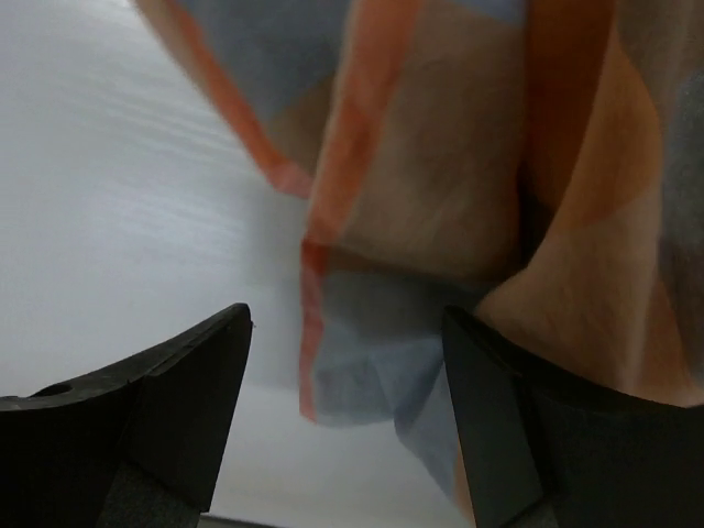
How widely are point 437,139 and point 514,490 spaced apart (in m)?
0.091

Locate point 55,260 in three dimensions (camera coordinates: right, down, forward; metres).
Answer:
(-0.117, -0.002, 0.165)

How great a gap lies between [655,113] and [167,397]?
0.401 feet

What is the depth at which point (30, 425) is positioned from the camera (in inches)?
2.10

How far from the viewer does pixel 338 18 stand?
12.3 cm

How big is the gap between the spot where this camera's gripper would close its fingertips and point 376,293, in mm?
16

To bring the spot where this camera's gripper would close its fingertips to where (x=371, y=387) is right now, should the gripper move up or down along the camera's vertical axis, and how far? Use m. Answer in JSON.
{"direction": "down", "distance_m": 0.032}

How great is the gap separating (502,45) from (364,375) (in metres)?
0.125

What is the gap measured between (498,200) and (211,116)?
3.87 inches

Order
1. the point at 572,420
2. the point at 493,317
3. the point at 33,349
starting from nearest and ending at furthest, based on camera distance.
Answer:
the point at 572,420, the point at 493,317, the point at 33,349

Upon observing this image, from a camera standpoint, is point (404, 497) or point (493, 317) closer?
point (493, 317)

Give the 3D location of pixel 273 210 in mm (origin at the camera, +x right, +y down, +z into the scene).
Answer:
(-32, -20, 159)

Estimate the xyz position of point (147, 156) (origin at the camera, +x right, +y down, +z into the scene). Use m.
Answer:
(-0.074, -0.038, 0.150)

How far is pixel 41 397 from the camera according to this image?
7.2cm

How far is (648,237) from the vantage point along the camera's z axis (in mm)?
99

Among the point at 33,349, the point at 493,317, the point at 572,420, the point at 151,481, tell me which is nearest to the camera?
the point at 572,420

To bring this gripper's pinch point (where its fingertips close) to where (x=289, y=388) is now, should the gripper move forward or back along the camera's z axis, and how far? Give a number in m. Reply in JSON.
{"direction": "forward", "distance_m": 0.044}

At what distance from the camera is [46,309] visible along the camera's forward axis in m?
0.174

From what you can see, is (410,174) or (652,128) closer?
(652,128)

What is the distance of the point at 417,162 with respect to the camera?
0.129m

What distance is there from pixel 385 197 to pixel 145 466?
0.092 metres

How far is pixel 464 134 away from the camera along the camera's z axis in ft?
0.411

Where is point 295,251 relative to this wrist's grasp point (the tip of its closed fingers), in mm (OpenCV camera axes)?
(-19, -24, 17)

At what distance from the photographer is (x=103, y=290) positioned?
0.561ft

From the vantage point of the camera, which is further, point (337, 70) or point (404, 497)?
point (404, 497)

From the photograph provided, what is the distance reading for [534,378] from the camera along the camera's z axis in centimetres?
8.5

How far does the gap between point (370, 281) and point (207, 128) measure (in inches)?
3.00
